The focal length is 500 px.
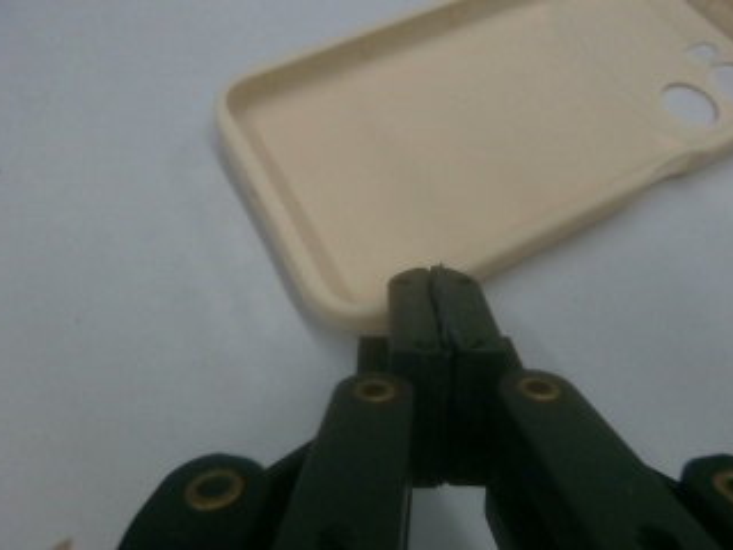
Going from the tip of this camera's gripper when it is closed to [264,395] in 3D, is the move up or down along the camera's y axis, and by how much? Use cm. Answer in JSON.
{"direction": "down", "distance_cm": 2.1}

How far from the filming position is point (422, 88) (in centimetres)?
15.1

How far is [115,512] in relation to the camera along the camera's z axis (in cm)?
10.3

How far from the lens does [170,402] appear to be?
0.11m

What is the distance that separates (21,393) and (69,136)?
7.2 cm

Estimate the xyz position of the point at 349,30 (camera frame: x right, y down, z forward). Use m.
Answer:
(-0.005, -0.079, 0.162)

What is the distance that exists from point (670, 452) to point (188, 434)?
0.11m

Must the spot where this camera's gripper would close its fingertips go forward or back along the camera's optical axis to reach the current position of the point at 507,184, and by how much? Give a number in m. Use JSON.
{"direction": "forward", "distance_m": 0.025}

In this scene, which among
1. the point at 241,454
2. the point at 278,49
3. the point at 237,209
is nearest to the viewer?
the point at 241,454

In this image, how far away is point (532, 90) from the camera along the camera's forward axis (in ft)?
0.50

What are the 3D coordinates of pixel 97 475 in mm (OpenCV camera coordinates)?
(-57, 42, 106)

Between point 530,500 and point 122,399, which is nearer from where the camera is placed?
point 530,500

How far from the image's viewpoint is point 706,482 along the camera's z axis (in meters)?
0.05

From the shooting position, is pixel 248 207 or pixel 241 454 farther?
pixel 248 207

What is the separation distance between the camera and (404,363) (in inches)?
2.88

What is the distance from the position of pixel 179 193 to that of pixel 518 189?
0.09m

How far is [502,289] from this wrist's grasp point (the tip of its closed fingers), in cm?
2.1

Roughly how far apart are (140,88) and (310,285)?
93mm

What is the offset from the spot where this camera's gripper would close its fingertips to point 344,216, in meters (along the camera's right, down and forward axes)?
(-0.019, -0.022, 0.020)

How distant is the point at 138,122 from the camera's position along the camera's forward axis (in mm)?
145

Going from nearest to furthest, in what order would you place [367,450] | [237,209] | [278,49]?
[367,450] → [237,209] → [278,49]

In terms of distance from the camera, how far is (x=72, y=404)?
0.369ft

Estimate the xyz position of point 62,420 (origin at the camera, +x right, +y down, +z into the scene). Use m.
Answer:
(-0.066, 0.032, 0.111)

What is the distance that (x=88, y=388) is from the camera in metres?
0.11

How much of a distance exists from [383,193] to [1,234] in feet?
0.33

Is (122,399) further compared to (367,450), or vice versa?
(122,399)

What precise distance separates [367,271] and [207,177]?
2.32 inches
